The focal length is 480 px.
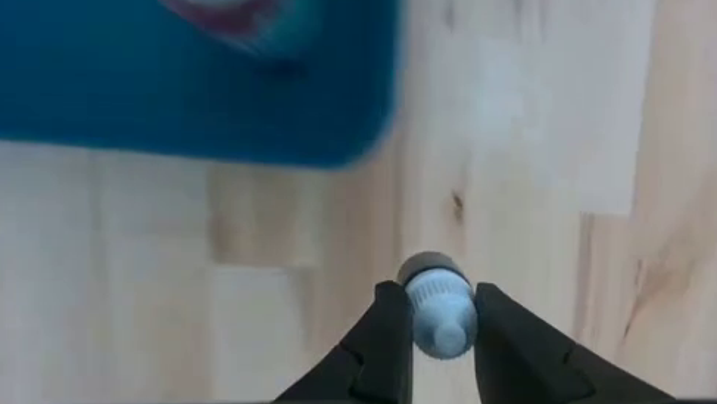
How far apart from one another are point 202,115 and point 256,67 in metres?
0.03

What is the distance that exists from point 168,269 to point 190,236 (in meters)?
0.02

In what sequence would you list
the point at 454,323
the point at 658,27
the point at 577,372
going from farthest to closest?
the point at 658,27 → the point at 454,323 → the point at 577,372

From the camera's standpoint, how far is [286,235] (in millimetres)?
200

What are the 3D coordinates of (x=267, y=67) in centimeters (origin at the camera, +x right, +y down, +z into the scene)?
(-3.5, -5.2, 19.1)

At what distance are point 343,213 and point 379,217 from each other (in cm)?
1.5

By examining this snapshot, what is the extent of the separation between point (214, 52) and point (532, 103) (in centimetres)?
12.7

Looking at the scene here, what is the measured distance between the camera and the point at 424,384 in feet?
0.67

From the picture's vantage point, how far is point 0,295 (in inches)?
8.20

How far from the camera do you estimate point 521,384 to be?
68 millimetres

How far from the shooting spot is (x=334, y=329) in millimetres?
204

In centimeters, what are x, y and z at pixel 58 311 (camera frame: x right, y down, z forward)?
(-12.6, 4.6, 20.8)

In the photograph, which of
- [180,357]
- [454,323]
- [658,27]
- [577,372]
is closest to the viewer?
[577,372]

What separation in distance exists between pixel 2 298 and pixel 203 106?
118mm

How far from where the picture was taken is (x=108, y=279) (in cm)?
20.5

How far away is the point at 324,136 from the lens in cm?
19.4

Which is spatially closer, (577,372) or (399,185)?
(577,372)

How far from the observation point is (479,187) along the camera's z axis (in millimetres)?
194

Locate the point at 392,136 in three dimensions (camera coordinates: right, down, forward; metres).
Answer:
(0.014, -0.026, 0.193)

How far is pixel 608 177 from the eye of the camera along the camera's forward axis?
19.1cm

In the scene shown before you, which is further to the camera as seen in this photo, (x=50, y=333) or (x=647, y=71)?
(x=50, y=333)

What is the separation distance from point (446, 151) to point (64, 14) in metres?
0.16
